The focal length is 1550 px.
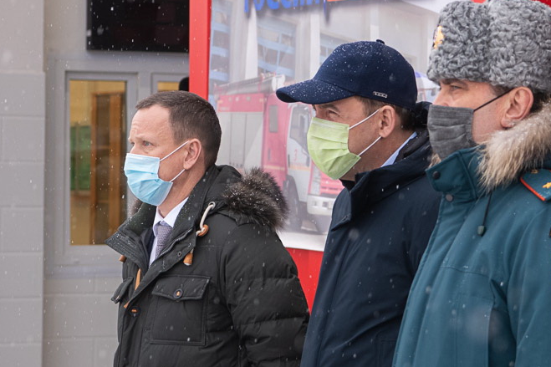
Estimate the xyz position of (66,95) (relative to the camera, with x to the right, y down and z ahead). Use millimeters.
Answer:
(-1329, -560, 9929)

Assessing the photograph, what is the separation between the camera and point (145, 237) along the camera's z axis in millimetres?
3836

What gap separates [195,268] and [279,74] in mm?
2059

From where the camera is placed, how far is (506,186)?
8.29 ft

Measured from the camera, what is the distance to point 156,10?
33.1 ft

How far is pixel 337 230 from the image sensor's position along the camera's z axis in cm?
331

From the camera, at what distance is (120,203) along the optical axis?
1016 cm

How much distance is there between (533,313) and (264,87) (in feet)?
11.0

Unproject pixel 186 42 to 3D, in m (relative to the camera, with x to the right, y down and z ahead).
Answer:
(-0.58, -0.93, 10.20)

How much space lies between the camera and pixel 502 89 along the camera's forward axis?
2.63m

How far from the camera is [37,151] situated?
9.56m

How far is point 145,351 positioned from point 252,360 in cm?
27

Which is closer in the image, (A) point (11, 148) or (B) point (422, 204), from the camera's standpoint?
(B) point (422, 204)

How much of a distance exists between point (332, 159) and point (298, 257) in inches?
81.5

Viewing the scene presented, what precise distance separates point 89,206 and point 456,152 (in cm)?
763

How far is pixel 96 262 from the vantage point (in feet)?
32.7

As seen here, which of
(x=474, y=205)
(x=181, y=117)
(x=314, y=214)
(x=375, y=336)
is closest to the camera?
(x=474, y=205)

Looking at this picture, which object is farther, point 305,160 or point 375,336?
point 305,160

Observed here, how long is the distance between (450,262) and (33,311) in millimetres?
7218

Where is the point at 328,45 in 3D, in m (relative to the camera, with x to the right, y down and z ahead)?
(0.18, -0.48, 5.34)

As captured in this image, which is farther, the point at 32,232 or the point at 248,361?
the point at 32,232

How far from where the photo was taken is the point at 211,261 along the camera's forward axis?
3635 millimetres

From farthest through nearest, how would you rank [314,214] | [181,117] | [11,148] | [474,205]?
1. [11,148]
2. [314,214]
3. [181,117]
4. [474,205]
